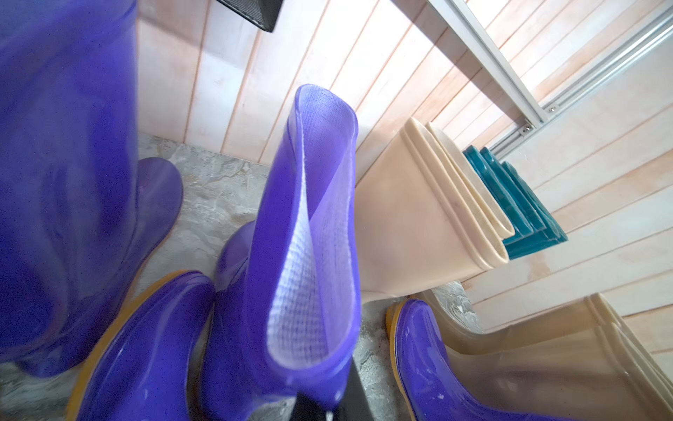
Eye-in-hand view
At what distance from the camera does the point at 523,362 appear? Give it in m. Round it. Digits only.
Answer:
0.30
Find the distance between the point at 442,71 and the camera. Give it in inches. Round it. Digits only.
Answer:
18
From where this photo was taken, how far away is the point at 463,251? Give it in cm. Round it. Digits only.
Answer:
21
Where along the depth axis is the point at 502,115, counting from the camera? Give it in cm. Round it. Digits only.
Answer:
61
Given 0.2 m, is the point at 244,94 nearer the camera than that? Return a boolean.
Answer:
False
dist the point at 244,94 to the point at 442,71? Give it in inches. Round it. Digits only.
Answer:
15
